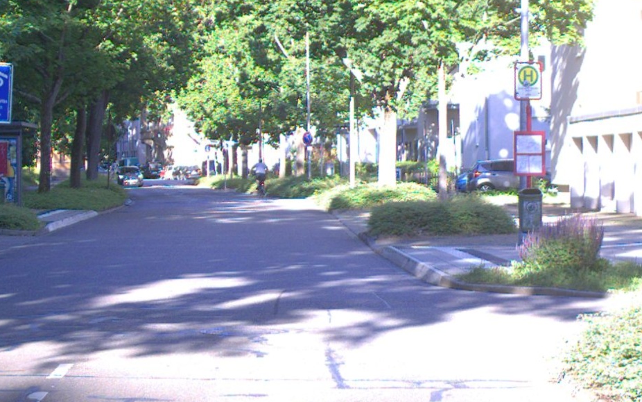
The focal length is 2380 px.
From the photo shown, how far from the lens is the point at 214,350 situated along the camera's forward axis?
18.9 m

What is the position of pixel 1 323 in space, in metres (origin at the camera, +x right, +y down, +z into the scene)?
(-3.00, 1.14, 22.22)

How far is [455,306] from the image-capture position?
963 inches

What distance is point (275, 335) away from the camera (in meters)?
20.2

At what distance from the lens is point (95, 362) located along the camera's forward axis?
17.9 m

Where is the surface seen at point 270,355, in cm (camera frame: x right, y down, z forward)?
(-40, 120, 1860)

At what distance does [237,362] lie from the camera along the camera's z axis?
707 inches

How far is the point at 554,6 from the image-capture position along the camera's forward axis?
46.6 meters

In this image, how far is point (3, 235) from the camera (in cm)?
4268

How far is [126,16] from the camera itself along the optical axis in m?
75.4

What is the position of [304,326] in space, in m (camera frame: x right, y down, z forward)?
(-0.14, 1.10, 21.03)

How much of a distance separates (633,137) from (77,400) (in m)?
45.8

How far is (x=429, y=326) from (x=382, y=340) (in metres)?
1.42

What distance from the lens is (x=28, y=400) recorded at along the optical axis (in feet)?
49.4
